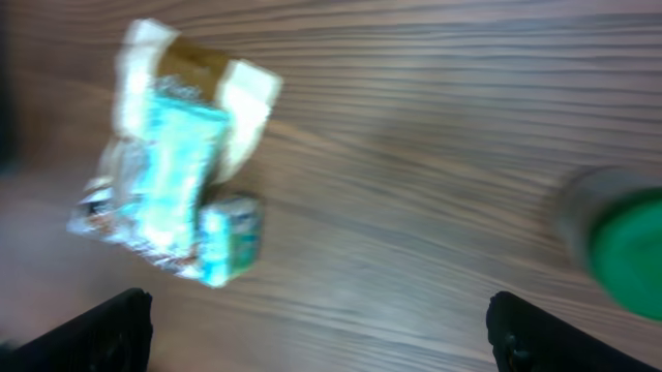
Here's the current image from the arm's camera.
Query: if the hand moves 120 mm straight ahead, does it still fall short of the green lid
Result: No.
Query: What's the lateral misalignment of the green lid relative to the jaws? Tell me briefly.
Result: My estimate is 148 mm to the right.
